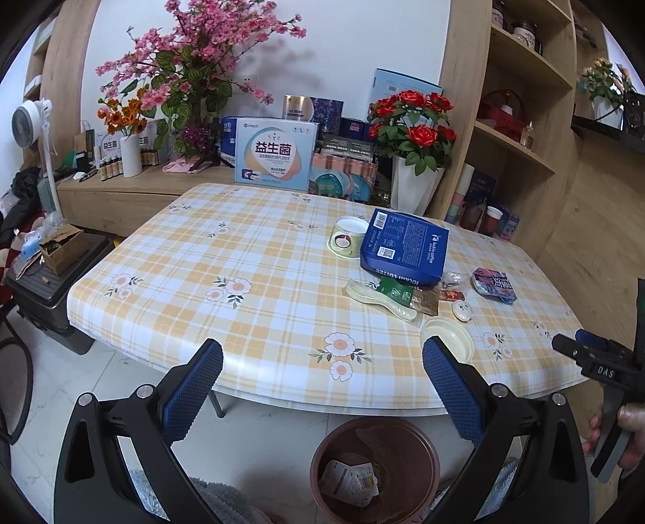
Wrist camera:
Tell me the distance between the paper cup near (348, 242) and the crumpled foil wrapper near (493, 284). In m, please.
Approximately 0.33 m.
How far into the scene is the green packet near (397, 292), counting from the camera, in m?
Estimated at 0.38 m.
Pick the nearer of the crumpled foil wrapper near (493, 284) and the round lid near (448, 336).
The round lid, it seems.
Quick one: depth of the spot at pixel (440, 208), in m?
Looks like 0.73 m.
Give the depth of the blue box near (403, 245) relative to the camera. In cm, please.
Estimated at 42 cm.
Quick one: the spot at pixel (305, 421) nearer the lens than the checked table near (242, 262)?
no
